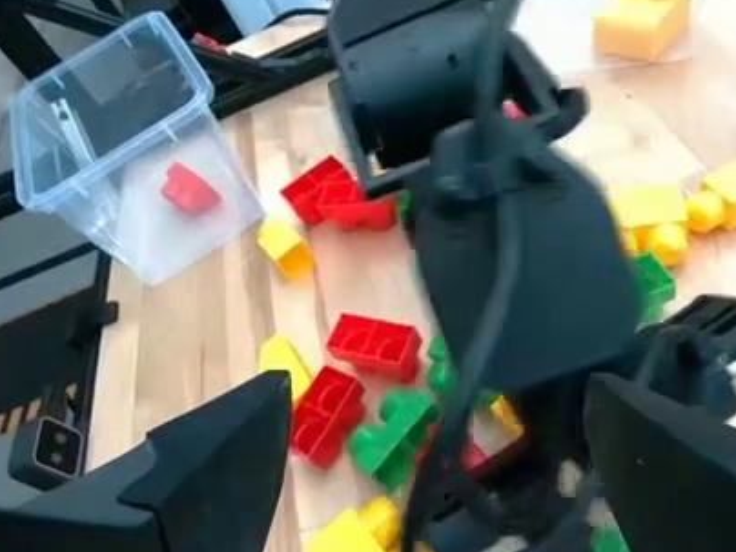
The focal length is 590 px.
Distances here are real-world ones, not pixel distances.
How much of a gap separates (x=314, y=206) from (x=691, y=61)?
1.231 ft

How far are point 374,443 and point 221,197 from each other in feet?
0.98

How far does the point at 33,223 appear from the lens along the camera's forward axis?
8.431 ft

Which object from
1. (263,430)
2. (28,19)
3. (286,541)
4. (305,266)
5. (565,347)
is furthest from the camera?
(28,19)

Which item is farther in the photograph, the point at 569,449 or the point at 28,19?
the point at 28,19

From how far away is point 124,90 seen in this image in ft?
2.24

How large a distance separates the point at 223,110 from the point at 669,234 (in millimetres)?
567

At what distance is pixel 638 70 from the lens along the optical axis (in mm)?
552

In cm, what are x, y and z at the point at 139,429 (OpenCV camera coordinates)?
(-19.2, 12.9, 49.8)

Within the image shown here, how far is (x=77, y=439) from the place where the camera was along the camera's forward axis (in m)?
0.50

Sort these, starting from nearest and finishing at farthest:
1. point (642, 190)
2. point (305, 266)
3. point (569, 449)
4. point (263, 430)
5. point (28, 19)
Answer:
1. point (263, 430)
2. point (569, 449)
3. point (642, 190)
4. point (305, 266)
5. point (28, 19)

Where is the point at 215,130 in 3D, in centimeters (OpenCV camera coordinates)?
(-13.1, -12.6, 51.5)

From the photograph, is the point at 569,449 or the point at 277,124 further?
the point at 277,124

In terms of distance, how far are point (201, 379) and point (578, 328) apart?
0.39m

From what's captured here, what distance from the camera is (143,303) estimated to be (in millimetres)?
597

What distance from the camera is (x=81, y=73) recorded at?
0.66m

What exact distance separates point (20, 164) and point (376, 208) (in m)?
0.32

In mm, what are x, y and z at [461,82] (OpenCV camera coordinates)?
(32, -67, 203)

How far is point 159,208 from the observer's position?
544 mm

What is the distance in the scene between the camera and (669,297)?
0.37m

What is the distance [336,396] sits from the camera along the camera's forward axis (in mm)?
411

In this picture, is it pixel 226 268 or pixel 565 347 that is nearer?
pixel 565 347

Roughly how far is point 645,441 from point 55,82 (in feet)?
2.37
